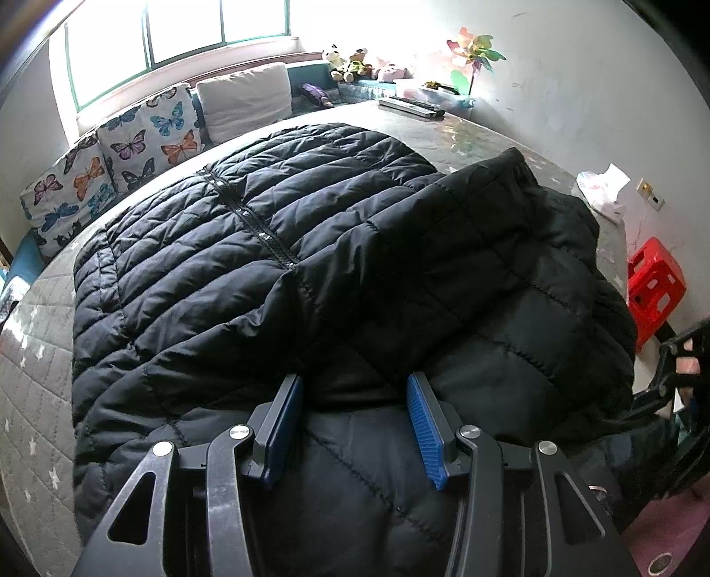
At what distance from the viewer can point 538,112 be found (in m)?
0.888

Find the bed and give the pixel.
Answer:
(31, 391)

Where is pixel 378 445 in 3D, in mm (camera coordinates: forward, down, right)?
(113, 65, 11)

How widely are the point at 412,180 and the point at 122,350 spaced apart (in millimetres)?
314

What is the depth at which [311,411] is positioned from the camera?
12.6 centimetres

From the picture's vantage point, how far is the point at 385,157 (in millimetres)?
297

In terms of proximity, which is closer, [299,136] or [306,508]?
[306,508]

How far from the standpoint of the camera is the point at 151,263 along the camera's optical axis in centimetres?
20.8

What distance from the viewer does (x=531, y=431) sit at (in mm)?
96

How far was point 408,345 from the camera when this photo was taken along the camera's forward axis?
0.137 meters

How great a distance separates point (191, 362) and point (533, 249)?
226 millimetres

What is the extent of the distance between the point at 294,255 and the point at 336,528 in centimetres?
18.9

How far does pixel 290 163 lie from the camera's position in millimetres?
299

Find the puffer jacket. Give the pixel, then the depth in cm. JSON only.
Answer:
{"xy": [275, 248], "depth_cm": 22.2}

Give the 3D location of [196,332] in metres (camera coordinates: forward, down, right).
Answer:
(0.166, 0.020, -0.109)

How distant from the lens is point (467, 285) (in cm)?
14.5

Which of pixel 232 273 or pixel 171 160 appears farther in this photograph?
pixel 171 160

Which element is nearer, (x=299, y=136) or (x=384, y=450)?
(x=384, y=450)

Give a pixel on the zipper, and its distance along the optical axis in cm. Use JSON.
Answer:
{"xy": [252, 226], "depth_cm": 24.1}

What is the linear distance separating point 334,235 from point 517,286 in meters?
0.144
